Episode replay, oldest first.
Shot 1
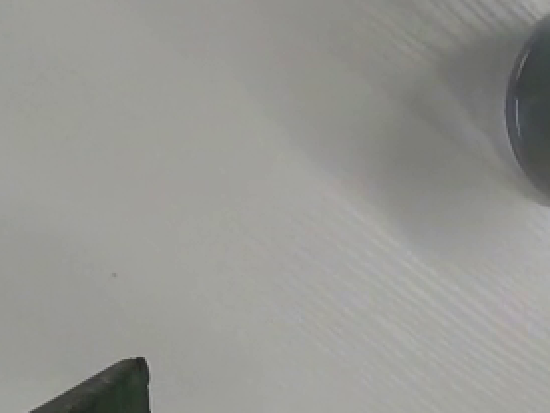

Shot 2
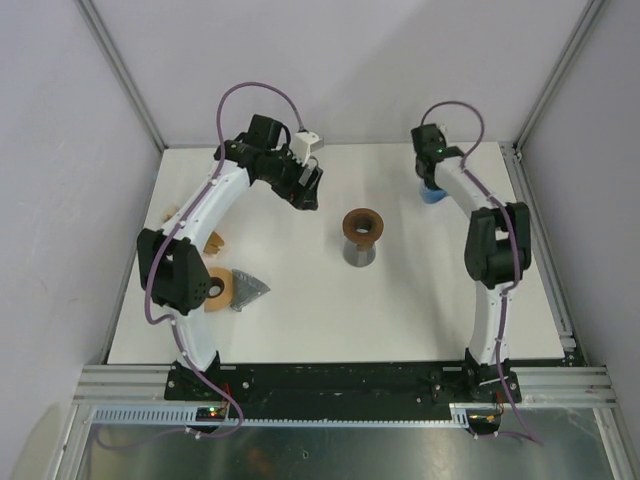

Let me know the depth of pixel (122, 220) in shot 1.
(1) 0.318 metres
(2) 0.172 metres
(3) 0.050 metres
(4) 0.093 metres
1
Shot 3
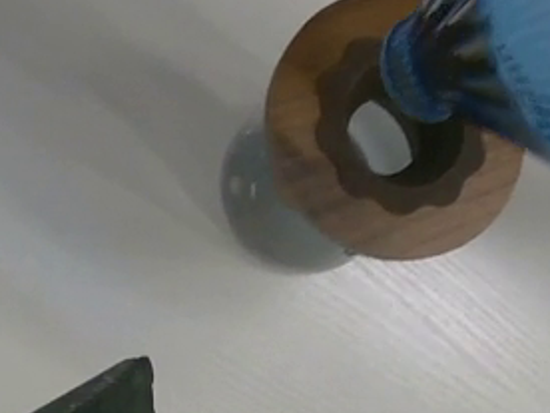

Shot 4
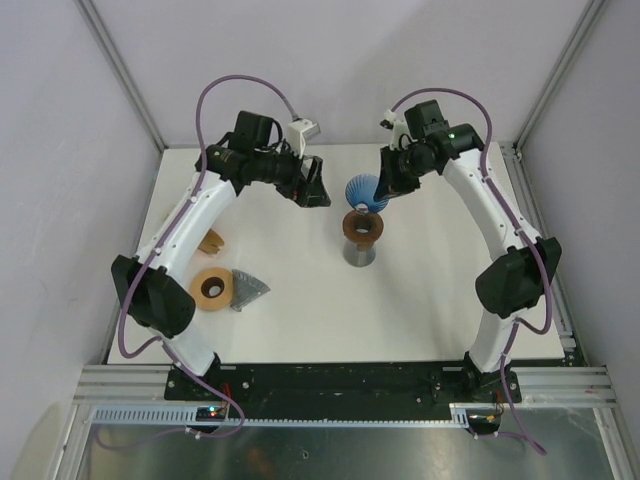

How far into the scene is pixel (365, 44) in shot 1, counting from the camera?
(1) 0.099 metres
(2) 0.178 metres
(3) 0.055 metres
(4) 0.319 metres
4
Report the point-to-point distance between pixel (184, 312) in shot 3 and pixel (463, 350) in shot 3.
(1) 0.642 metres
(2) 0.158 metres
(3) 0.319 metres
2
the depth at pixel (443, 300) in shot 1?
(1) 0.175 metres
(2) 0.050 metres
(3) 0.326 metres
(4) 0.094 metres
3
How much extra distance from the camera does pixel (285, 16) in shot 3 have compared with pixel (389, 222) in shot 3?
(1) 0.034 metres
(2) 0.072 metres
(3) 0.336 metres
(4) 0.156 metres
4
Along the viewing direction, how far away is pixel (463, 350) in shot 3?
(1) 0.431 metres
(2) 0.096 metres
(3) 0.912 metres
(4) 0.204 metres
1
